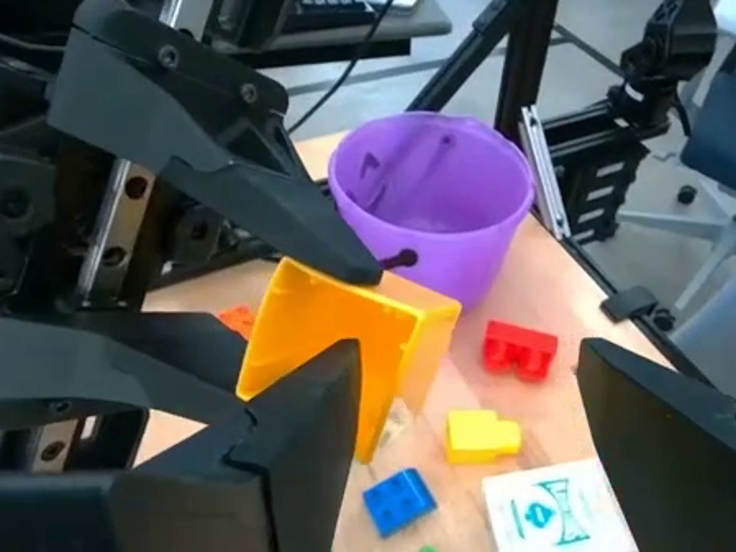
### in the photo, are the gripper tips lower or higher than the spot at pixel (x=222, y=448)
Higher.

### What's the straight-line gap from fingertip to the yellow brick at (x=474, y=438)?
316 millimeters.

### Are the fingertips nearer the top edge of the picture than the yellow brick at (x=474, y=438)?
Yes.

